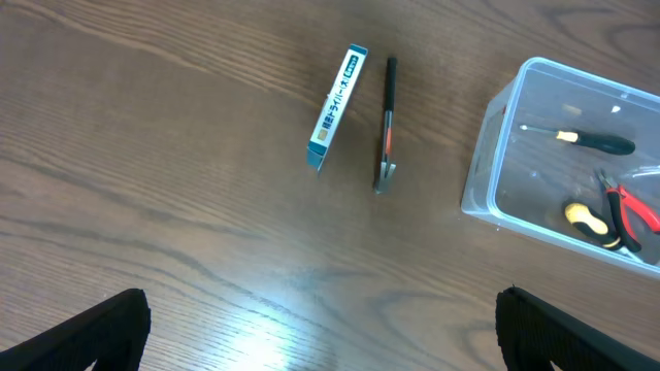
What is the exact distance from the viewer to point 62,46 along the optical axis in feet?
1.44

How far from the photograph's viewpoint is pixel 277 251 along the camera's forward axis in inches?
16.29

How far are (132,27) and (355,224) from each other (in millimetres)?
398

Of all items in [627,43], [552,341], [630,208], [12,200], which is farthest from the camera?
[627,43]

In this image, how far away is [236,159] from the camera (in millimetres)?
428

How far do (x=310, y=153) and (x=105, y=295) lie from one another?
0.982 ft

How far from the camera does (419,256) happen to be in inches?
16.62

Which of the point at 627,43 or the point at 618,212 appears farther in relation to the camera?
the point at 627,43

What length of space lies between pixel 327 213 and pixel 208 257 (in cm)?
15.5

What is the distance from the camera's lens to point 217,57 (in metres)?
0.45

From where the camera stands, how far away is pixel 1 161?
1.351ft

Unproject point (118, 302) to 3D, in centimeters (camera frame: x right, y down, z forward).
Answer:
(-5.1, 2.8, 7.9)

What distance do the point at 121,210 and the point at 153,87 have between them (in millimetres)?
165

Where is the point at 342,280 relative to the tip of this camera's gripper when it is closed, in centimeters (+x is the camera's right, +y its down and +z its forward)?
(1.4, 8.3, 31.8)

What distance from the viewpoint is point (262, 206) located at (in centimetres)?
42.1

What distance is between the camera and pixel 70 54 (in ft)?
1.43

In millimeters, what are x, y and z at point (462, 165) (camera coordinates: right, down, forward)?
(172, -27, 442)

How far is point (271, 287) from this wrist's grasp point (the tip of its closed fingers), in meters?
0.33

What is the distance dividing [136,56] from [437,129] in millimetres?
413

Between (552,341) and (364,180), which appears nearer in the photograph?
(552,341)

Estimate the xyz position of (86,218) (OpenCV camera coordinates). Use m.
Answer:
(-0.302, 0.040, 0.407)

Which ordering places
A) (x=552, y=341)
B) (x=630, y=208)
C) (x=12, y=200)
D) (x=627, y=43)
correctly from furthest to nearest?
1. (x=627, y=43)
2. (x=630, y=208)
3. (x=12, y=200)
4. (x=552, y=341)

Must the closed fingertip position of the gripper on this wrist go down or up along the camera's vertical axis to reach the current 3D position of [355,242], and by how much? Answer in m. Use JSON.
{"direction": "down", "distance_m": 0.037}

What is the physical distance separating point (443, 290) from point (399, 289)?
5.6 centimetres

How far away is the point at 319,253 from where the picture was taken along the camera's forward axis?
416mm

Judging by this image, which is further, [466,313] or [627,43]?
[627,43]

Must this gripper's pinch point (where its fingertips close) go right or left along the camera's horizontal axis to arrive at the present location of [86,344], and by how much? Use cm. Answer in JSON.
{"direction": "left", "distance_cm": 4.7}
